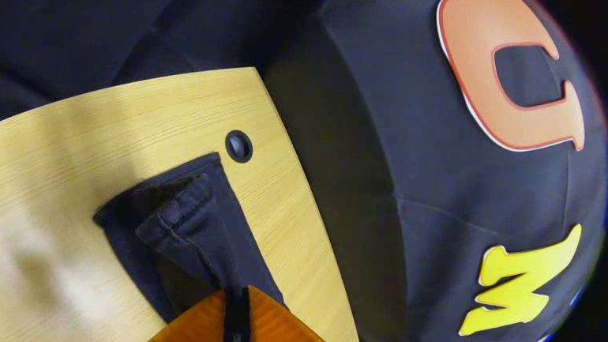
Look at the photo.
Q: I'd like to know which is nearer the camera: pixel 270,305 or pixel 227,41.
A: pixel 270,305
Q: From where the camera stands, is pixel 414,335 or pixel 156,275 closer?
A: pixel 156,275
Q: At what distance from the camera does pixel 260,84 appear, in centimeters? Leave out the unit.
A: 47.0
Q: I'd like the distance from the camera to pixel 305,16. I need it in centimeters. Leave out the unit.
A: 37.5
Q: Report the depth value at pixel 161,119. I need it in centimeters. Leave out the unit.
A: 27.3
